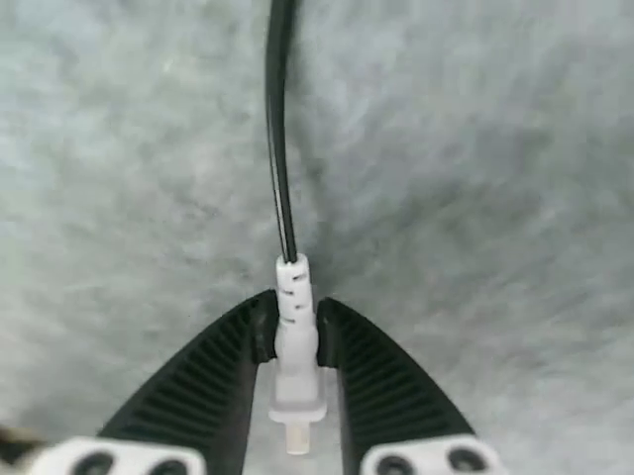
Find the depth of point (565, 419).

13.7 cm

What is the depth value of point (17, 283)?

14.8 cm

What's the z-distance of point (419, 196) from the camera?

10.5 cm

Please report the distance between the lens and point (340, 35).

8.9 cm

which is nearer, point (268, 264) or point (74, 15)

point (74, 15)

